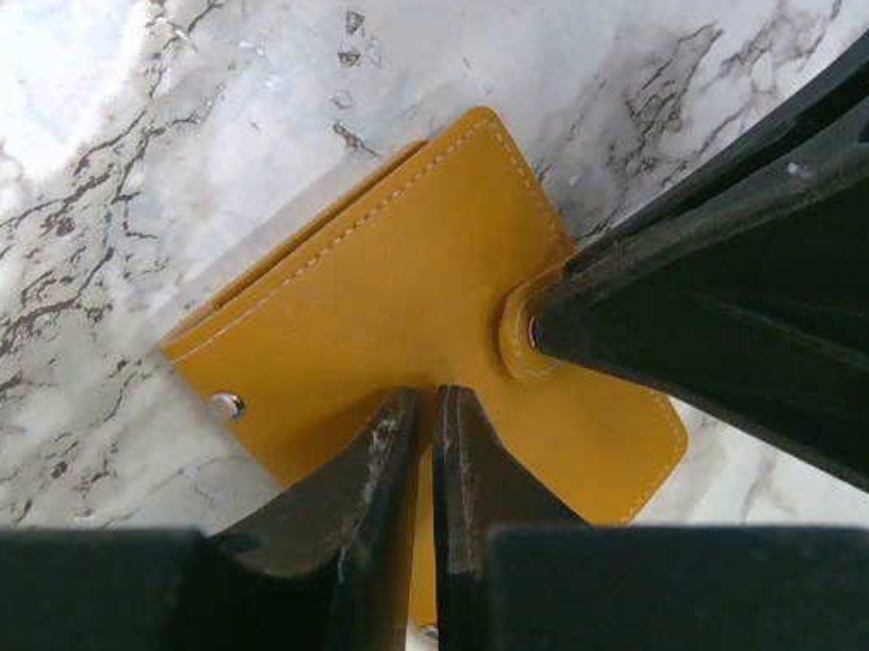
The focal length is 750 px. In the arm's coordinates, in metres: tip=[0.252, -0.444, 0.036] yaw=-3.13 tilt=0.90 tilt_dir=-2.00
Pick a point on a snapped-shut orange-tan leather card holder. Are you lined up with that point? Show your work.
Snapped-shut orange-tan leather card holder: pixel (383, 304)
Spot straight below the gripper: (392, 385)
Offset right in the picture: about -0.009 m
Offset up in the picture: about 0.019 m
Picture right, in the arm's axes = (cos(yaw), sin(yaw)) = (cos(-3.13), sin(-3.13)) = (-1.000, -0.012)
Picture up, in the arm's axes = (-sin(yaw), cos(yaw)) = (0.012, -1.000)
Move = offset right * picture right + offset up * picture up = -0.009 * (-1.000, -0.012) + 0.019 * (0.012, -1.000) = (0.009, -0.019) m
New position = tip + move = (0.252, -0.444) + (0.009, -0.019) = (0.261, -0.463) m
Distance to move = sqrt(0.009^2 + (-0.019)^2) = 0.021 m
Lined up (within 0.02 m)? 0.021 >= 0.02, so no
